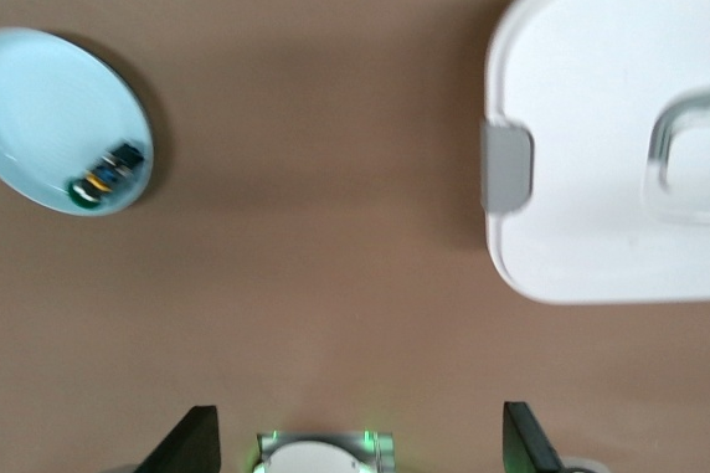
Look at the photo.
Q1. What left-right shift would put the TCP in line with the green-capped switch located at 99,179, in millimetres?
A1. Left by 281mm

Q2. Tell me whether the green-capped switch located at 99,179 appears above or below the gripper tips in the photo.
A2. Above

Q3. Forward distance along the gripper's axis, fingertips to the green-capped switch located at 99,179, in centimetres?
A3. 31.4cm

